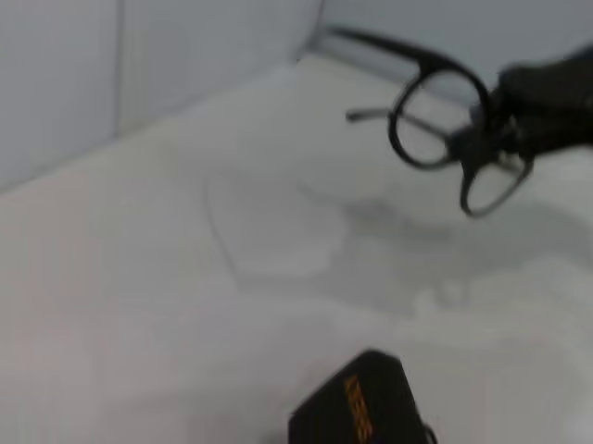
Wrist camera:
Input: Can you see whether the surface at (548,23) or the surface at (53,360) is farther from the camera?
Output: Farther: the surface at (548,23)
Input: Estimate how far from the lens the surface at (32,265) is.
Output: The camera is 35.5 cm from the surface at (32,265).
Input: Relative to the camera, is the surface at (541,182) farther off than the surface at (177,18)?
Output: Yes.
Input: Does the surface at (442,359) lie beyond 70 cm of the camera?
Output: No.
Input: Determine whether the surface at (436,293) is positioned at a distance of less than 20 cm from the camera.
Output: No.
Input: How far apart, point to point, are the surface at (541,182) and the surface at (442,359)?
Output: About 30.7 cm.
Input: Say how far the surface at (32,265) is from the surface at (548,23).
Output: They're about 56.4 cm apart.
